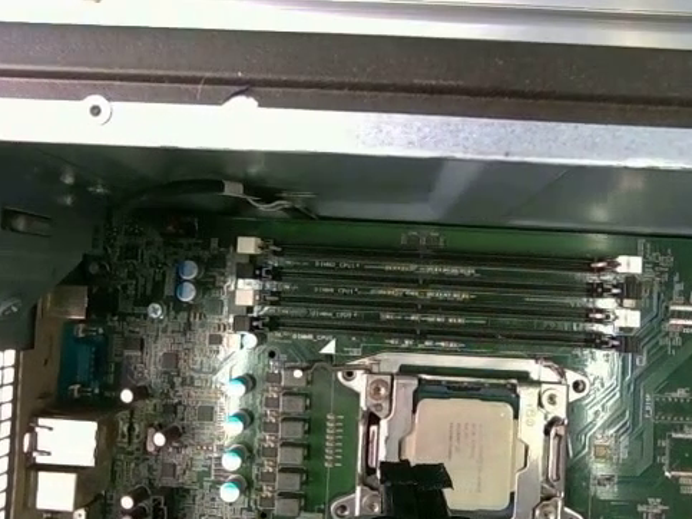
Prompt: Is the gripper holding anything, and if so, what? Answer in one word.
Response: Nothing

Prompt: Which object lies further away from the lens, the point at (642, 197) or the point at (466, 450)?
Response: the point at (466, 450)

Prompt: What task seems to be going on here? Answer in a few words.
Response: Working on a computer's processor socket

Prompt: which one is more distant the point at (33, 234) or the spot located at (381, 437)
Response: the spot located at (381, 437)

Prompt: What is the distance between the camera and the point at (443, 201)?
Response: around 18.2 cm

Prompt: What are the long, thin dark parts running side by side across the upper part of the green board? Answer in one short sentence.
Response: They are empty memory slots.

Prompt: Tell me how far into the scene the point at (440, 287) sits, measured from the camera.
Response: around 23.1 cm

